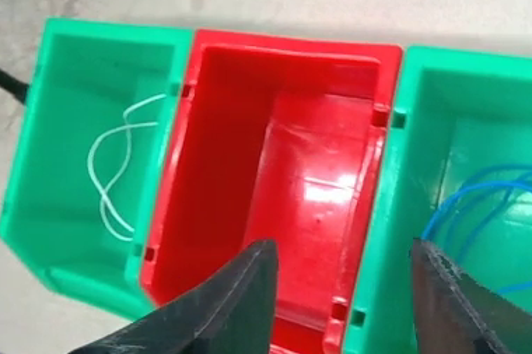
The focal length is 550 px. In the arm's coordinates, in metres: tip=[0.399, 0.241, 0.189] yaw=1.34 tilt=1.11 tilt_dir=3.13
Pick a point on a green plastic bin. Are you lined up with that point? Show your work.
Green plastic bin: at (97, 69)
Spot straight below the gripper: (470, 272)
Error right in the picture ≈ -0.227 m
Error up in the picture ≈ 0.136 m
Picture right, in the arm's axes = (cos(yaw), sin(yaw)) = (cos(1.34), sin(1.34)) = (0.229, 0.973)
Picture up, in the arm's axes = (-sin(yaw), cos(yaw)) = (-0.973, 0.229)
Move = error right × picture right + error up × picture up = -0.227 × (0.229, 0.973) + 0.136 × (-0.973, 0.229) = (-0.184, -0.190) m
Goal = tip + move = (0.399, 0.241) + (-0.184, -0.190) = (0.215, 0.051) m
Distance to move = √((-0.184)² + (-0.190)²) = 0.264 m
Lined up (within 0.02 m)? 0.264 ≥ 0.02, so no
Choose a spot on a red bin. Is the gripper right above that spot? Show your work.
Red bin: at (280, 128)
Spot straight below the gripper: (470, 272)
Error right in the picture ≈ -0.116 m
Error up in the picture ≈ 0.094 m
Picture right, in the arm's axes = (cos(yaw), sin(yaw)) = (cos(1.34), sin(1.34)) = (0.229, 0.973)
Picture up, in the arm's axes = (-sin(yaw), cos(yaw)) = (-0.973, 0.229)
Move = error right × picture right + error up × picture up = -0.116 × (0.229, 0.973) + 0.094 × (-0.973, 0.229) = (-0.118, -0.091) m
Goal = tip + move = (0.399, 0.241) + (-0.118, -0.091) = (0.281, 0.150) m
Distance to move = √((-0.118)² + (-0.091)²) = 0.149 m
Lined up (within 0.02 m)? 0.149 ≥ 0.02, so no
